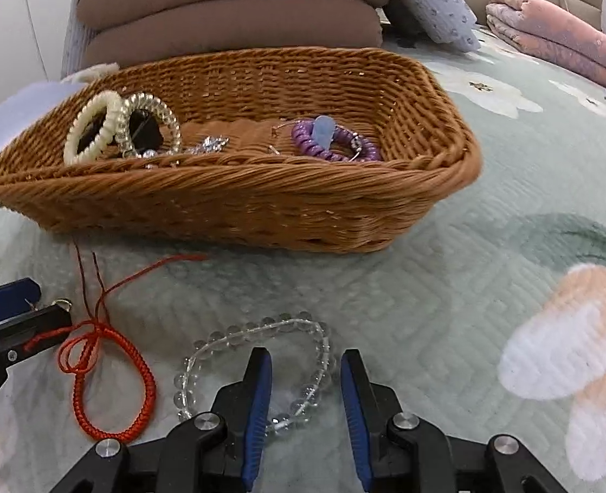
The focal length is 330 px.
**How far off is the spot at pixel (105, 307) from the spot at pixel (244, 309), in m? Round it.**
around 0.07m

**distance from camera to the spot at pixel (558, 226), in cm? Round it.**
around 17cm

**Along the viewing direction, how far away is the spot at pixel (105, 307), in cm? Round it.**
around 14cm

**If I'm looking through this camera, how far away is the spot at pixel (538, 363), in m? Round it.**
around 0.11m

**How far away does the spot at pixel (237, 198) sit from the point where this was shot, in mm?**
around 120mm

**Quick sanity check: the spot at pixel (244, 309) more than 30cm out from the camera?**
no

